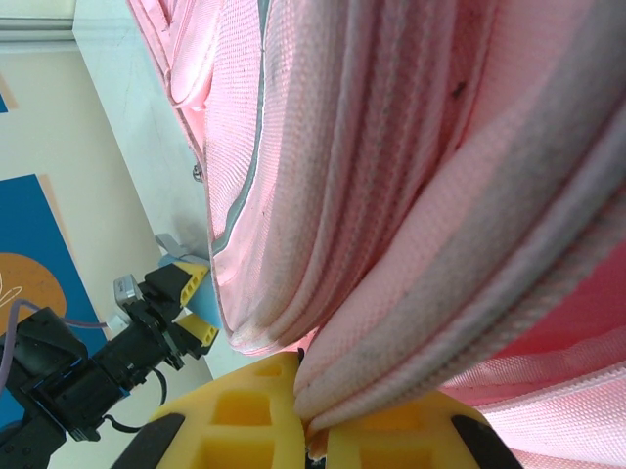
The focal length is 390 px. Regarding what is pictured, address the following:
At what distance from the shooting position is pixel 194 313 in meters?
0.50

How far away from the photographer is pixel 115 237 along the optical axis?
693mm

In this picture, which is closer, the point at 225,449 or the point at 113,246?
the point at 225,449

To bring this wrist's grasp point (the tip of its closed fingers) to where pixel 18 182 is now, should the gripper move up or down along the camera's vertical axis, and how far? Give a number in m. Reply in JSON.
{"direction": "up", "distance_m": 0.119}

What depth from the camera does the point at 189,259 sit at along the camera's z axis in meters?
0.55

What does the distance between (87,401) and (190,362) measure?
0.37m

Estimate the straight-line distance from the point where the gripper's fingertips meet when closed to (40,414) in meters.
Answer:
0.38

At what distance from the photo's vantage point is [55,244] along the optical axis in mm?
640

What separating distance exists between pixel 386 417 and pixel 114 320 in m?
0.48

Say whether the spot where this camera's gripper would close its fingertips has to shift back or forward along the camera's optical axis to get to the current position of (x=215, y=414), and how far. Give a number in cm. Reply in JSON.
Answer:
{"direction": "back", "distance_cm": 3.0}

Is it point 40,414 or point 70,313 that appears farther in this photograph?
point 70,313

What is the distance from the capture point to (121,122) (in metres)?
0.62

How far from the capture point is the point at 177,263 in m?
0.46

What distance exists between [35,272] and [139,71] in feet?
1.23

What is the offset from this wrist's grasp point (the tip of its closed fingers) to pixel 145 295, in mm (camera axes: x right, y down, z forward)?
(-190, 36, 340)

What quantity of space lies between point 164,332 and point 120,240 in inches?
13.62

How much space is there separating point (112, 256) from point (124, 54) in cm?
34.8

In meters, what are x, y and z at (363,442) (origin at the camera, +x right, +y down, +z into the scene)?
(0.008, 0.031, 0.057)

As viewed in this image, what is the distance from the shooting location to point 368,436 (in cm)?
5.8

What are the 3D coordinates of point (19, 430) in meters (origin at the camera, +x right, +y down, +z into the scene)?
(-0.259, 0.174, 0.339)

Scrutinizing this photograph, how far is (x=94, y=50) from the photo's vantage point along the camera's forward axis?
0.60 m

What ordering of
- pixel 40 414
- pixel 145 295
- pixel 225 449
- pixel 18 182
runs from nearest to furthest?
pixel 225 449 < pixel 40 414 < pixel 145 295 < pixel 18 182

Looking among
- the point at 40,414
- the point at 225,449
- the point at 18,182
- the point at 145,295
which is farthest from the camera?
the point at 18,182

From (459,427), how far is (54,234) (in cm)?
73.9

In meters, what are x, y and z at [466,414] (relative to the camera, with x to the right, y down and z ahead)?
(0.026, 0.030, 0.064)

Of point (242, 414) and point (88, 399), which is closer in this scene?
point (242, 414)

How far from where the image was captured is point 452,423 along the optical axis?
0.06 meters
